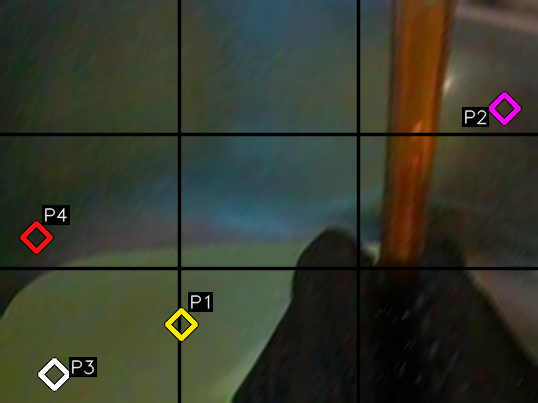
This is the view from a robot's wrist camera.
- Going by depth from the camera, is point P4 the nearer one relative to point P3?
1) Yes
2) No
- 2)
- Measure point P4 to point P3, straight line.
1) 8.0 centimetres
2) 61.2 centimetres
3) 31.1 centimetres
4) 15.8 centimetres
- 1)
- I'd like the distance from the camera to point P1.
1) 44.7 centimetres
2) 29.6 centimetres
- 2)
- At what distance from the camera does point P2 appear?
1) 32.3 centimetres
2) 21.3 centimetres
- 1)
